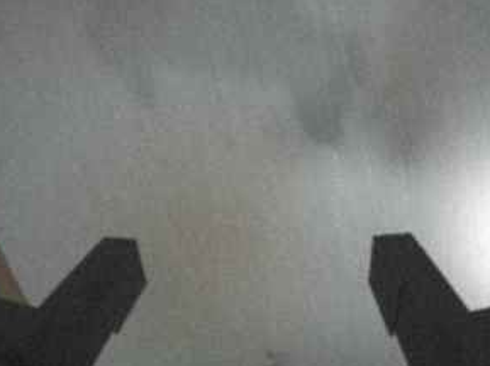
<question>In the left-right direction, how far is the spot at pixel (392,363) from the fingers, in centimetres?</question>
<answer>right 8 centimetres</answer>
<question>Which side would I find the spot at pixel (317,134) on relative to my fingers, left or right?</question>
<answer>right</answer>
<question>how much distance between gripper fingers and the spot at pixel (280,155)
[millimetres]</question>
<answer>~66 millimetres</answer>
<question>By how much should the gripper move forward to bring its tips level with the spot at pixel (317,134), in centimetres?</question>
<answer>~6 centimetres</answer>
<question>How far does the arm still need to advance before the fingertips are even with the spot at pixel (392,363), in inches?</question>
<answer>~2 inches</answer>
